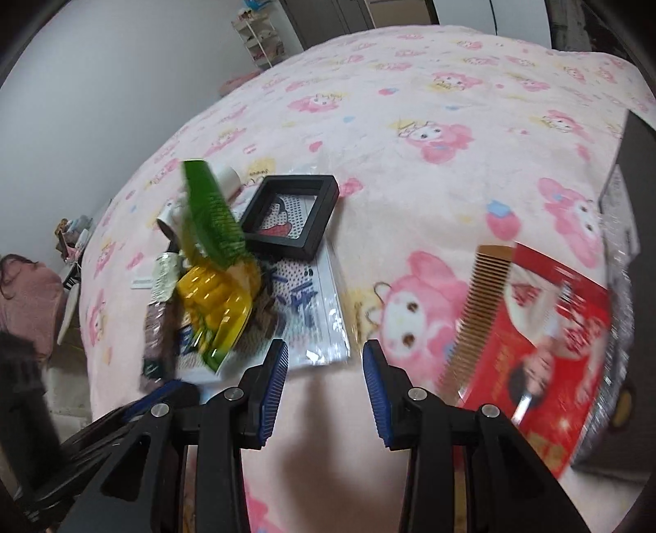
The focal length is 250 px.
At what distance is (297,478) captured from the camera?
0.11 meters

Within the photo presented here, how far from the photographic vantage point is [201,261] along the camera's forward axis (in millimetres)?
142

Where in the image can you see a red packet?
[545,340]

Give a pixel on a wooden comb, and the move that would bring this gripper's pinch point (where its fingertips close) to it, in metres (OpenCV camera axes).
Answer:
(480,304), offset (0.088, -0.023, -0.004)

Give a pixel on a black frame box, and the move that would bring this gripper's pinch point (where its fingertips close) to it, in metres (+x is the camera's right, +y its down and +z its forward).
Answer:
(291, 213), offset (-0.027, -0.090, 0.067)

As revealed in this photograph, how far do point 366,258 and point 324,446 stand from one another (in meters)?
0.12

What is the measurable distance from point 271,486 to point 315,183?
216 millimetres

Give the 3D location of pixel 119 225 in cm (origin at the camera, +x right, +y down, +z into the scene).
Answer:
(-41.1, -11.0, 37.6)

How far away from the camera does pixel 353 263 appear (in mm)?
172

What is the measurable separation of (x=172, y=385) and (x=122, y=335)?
0.420 feet

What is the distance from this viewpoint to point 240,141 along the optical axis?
1.089 ft

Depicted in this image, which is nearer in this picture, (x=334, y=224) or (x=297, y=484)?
(x=297, y=484)

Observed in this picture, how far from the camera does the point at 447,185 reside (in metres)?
0.17

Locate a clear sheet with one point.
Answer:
(312,295)

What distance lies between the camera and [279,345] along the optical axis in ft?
0.38

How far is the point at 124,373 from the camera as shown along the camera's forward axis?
182 mm

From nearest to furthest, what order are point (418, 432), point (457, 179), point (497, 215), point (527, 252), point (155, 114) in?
point (418, 432)
point (527, 252)
point (497, 215)
point (457, 179)
point (155, 114)

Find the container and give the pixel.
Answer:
(619,287)

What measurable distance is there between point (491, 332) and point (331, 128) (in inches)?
10.99

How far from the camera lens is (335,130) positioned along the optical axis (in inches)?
10.38

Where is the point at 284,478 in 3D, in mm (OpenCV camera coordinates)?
(-23, 115, 113)
